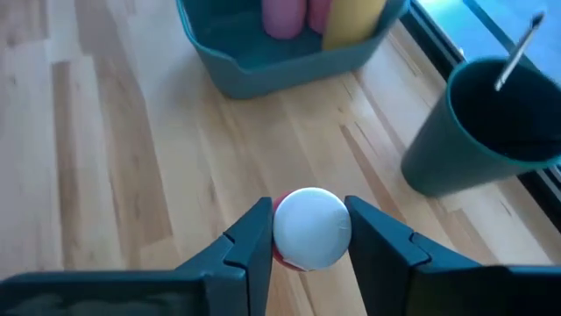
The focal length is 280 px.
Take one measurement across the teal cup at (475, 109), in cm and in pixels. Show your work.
True span ≈ 8.0 cm
Opposite edges: (463, 63), (495, 180)
Span in the image = √((495 − 463)² + (180 − 63)²) = 121 px
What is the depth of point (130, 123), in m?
0.282
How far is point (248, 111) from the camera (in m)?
0.293
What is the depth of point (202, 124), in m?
0.285
